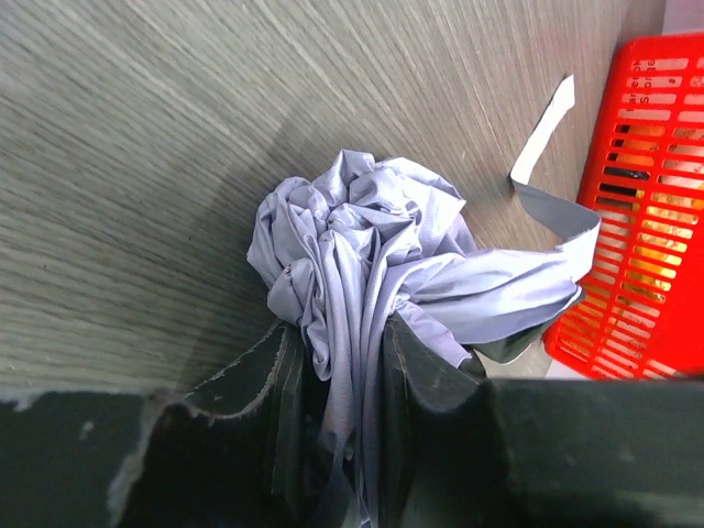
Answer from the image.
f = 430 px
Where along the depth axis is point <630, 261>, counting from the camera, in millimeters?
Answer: That's 457 mm.
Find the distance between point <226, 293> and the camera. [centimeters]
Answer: Maybe 14.5 cm.
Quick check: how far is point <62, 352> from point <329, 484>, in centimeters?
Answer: About 7.7 cm.
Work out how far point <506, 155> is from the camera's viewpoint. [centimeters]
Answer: I'd say 28.9 cm.
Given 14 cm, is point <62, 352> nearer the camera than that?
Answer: yes
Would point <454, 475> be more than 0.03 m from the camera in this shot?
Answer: yes
